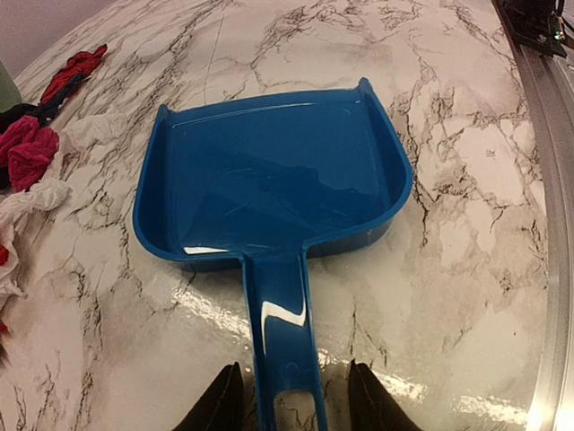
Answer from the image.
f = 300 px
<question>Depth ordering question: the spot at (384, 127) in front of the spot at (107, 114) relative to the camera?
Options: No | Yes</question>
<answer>Yes</answer>
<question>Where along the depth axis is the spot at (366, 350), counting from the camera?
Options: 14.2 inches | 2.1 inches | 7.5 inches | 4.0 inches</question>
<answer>4.0 inches</answer>
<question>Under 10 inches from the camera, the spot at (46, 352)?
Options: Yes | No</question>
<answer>Yes</answer>
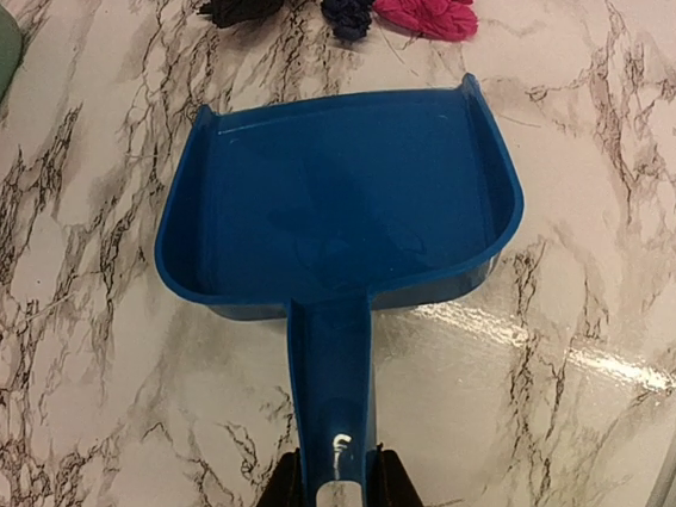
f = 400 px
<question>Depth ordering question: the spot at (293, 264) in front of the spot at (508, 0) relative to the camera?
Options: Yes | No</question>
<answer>Yes</answer>
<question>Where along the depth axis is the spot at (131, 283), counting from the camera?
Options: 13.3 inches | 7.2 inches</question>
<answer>7.2 inches</answer>
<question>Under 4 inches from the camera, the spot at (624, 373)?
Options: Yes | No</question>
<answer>No</answer>
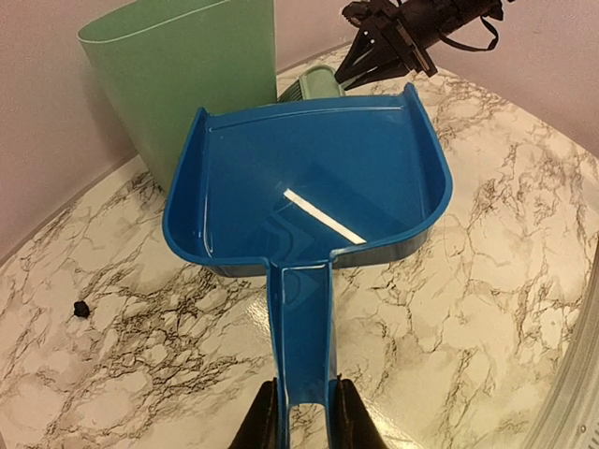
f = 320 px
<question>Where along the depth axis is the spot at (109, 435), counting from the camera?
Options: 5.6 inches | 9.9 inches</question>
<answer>9.9 inches</answer>
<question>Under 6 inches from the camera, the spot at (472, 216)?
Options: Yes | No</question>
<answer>No</answer>
